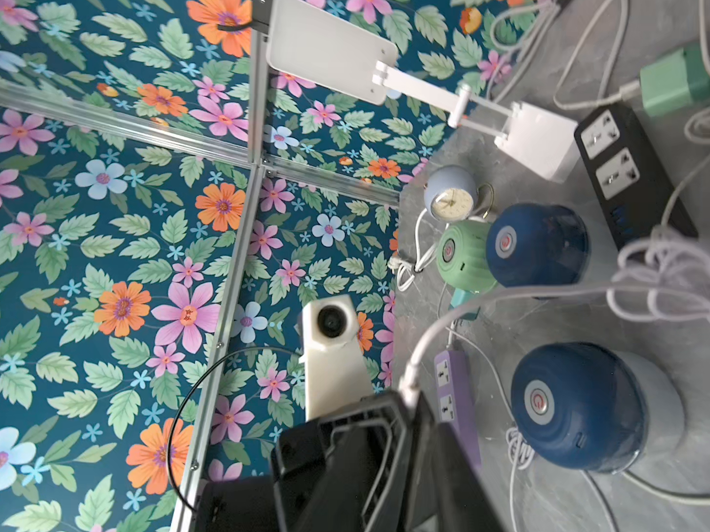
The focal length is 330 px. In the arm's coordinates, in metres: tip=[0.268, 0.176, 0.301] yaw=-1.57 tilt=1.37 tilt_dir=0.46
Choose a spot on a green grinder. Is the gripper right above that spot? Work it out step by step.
Green grinder: pixel (461, 260)
Going straight down, the gripper lands at: (391, 440)
Gap right in the picture ≈ -0.161 m, ignoring height (the point only appears right of the landing spot because of the viewpoint)
Gap up in the picture ≈ 0.203 m
Picture right, in the arm's axes = (cos(yaw), sin(yaw)) = (cos(-1.57), sin(-1.57)) = (0.001, -1.000)
Picture up, in the arm's axes = (-sin(yaw), cos(yaw)) = (1.000, 0.001)
Move = gap right · picture right + gap up · picture up = -0.161 · (0.001, -1.000) + 0.203 · (1.000, 0.001) = (0.203, 0.161) m
Goal = tip + move = (0.268, 0.176) + (0.203, 0.161) = (0.471, 0.337) m
Distance to move = √(0.203² + 0.161²) = 0.259 m
Lined up (within 0.02 m)? 0.259 ≥ 0.02, so no
